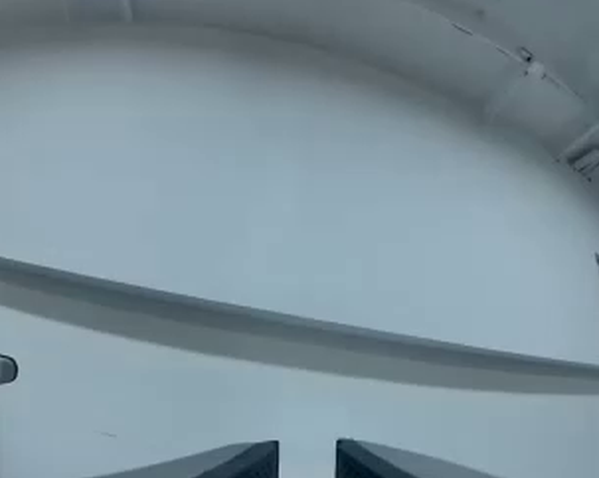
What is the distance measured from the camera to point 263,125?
1.322 metres

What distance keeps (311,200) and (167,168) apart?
0.580m

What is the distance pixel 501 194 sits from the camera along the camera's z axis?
147.8cm

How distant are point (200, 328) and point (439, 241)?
3.504 ft

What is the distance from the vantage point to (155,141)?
3.909ft

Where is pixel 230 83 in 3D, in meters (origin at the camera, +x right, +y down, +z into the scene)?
(-0.330, -0.754, 1.403)

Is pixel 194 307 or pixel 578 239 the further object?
pixel 578 239

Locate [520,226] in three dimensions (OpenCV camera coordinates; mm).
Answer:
(1182, -114, 1399)

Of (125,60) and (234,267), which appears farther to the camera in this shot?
(125,60)

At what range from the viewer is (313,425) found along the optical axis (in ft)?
3.139

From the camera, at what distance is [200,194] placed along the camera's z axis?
112.0 cm

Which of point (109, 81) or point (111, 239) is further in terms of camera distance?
point (109, 81)

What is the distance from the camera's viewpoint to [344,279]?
108.0cm

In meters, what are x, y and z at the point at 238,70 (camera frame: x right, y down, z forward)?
(-0.308, -0.864, 1.466)

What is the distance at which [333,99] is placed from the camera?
1512 millimetres

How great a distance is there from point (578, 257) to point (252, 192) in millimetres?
1862

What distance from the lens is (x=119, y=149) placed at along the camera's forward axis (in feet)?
3.785

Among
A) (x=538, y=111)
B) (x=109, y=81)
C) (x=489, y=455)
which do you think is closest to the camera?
(x=489, y=455)

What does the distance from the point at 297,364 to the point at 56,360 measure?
97.6 centimetres

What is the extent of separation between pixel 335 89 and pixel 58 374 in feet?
5.991

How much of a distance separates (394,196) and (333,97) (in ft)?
2.071

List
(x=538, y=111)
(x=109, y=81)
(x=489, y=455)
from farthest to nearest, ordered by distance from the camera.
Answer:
(x=538, y=111)
(x=109, y=81)
(x=489, y=455)

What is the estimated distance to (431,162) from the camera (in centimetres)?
145.9
